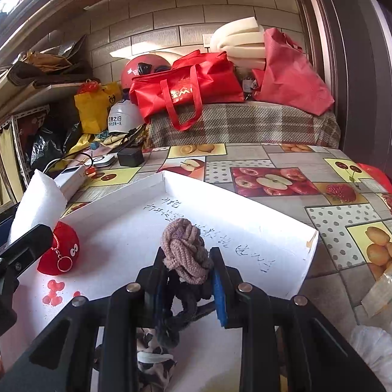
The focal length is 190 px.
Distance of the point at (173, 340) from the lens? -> Approx. 8.0 centimetres.
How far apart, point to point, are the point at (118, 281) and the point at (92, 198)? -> Approx. 22.5 centimetres.
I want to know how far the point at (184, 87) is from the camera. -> Approx. 55.5 centimetres.
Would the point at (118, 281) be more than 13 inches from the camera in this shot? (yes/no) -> No.
